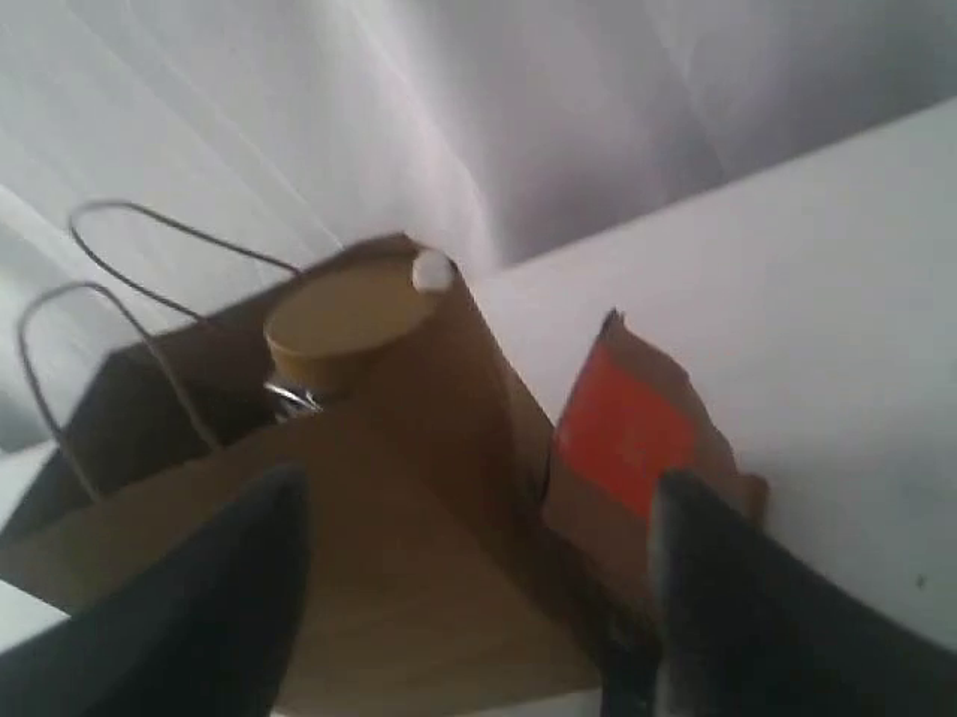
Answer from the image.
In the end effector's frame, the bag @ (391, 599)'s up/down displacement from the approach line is 19 centimeters down.
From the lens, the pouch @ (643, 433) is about 39 centimeters away.
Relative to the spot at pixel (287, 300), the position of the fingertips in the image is lower.
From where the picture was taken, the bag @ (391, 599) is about 37 centimeters away.
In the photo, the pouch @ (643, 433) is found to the right of the gripper.
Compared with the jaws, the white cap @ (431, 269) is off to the left.
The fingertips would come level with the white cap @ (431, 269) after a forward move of 23 centimeters.
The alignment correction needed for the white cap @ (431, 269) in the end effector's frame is 2 centimeters left and 2 centimeters down.
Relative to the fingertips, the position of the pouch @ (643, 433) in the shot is higher.
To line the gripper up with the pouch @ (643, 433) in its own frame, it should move 9 centimeters right and 12 centimeters down.
